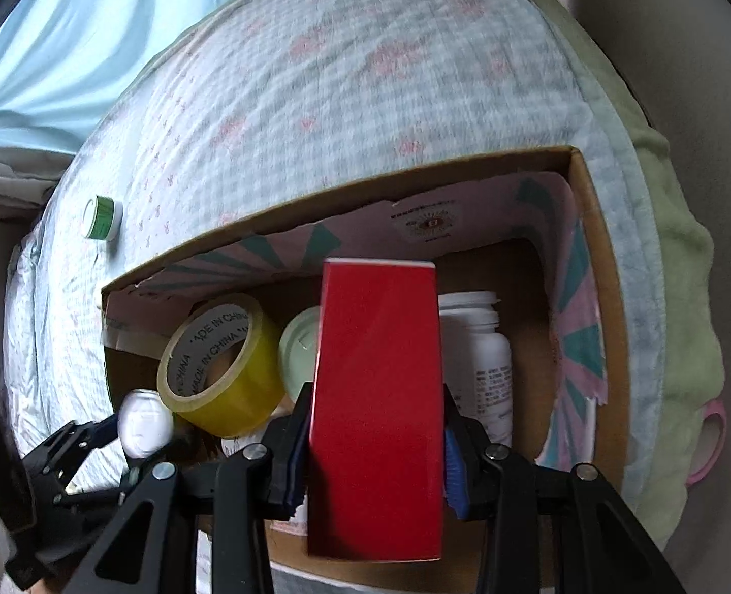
If I'm looking through this camera, how far away is the white bottle at <479, 357>?
[1] 199 mm
[2] 134 mm
[2]
Can you tell how far the quilted bed cover at <372, 93> is from the camera?
[1] 342 mm
[2] 213 mm
[3] 881 mm
[4] 549 mm
[2]
Let me check the distance from the white bottle at <479, 357> to the open cardboard box at <596, 291>.
[1] 31 mm
[2] 67 mm
[3] 21 mm
[4] 46 mm
[2]
I'd like the distance from the camera to the red carton at <377, 414>.
[1] 165 mm
[2] 52 mm
[3] 92 mm
[3]
Which of the two, the open cardboard box at <596, 291> or the surface at <530, 261>, is further from the camera?
[1] the open cardboard box at <596, 291>
[2] the surface at <530, 261>
[2]
Which object, the surface at <472, 290> or the surface at <573, 391>, has more distance to the camera?
[1] the surface at <472, 290>
[2] the surface at <573, 391>
[1]
When you look at this picture and think about how far things are from the camera, which would you say is nearer, the surface at <459, 160> or the surface at <197, 376>?
[1] the surface at <459, 160>
[2] the surface at <197, 376>
[1]
In this picture, how far from the camera is the surface at <523, 380>?
[1] 296 mm
[2] 49 mm
[3] 90 mm
[4] 163 mm
[4]
